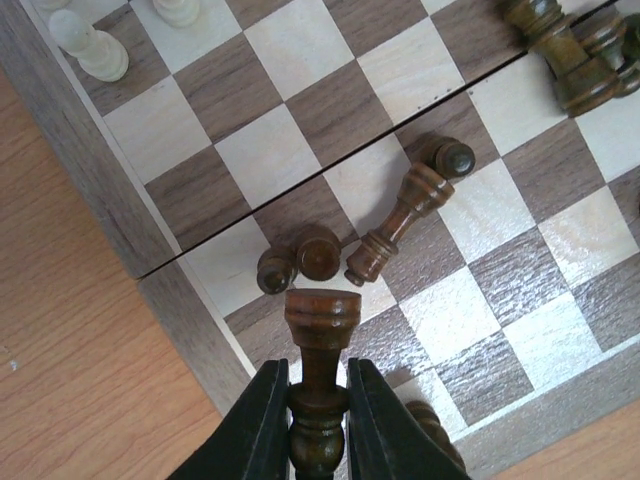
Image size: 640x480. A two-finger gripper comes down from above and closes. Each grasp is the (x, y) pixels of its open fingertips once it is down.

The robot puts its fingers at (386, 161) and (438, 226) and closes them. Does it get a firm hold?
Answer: Yes

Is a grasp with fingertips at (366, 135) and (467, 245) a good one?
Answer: Yes

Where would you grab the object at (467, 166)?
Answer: [[342, 143], [479, 254]]

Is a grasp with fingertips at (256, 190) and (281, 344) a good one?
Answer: Yes

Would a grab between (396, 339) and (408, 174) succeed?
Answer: No

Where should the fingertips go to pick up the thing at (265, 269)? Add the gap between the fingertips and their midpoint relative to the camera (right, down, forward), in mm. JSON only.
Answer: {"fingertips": [[283, 209], [315, 302]], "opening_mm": 36, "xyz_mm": [-6, 5, 143]}

